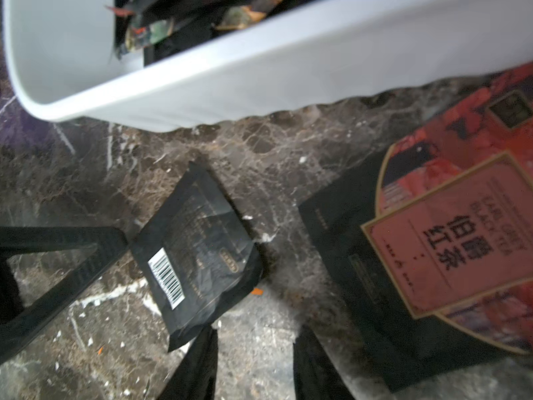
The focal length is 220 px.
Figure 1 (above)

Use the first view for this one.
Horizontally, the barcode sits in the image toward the left.
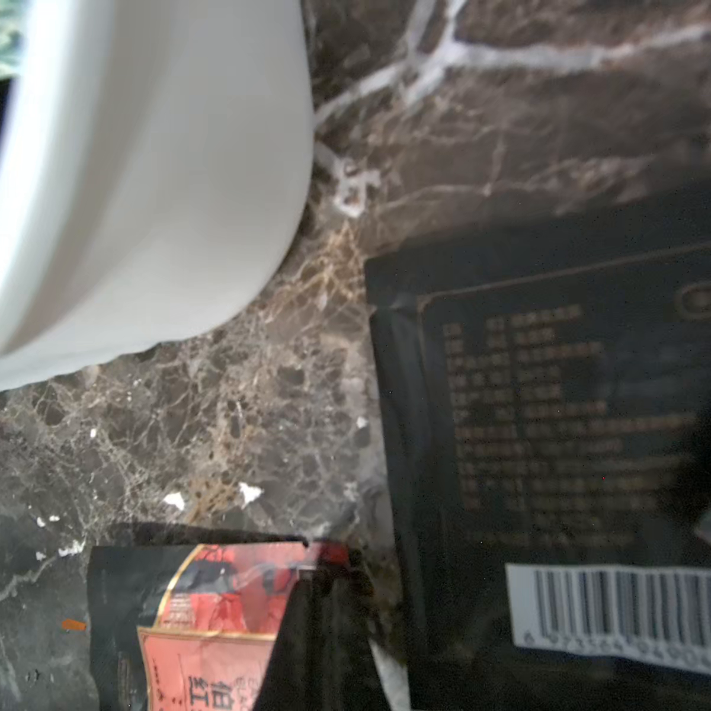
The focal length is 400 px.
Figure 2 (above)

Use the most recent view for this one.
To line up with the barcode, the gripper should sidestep right.
